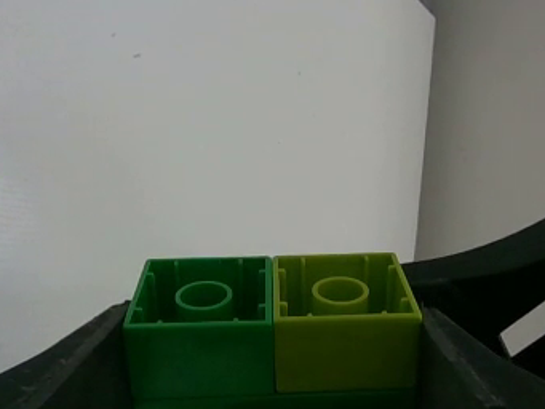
1. Which is farther out, the surface at 198,341 or the surface at 330,176? Answer in JSON.
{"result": "surface at 330,176"}
2. Determine the distance from the surface at 318,237 to the surface at 269,158. [centimeters] Answer in JSON.
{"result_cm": 11.3}
3. Of the two, the surface at 55,357 and the surface at 272,278, which is closest to the camera? Answer in JSON.
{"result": "surface at 55,357"}
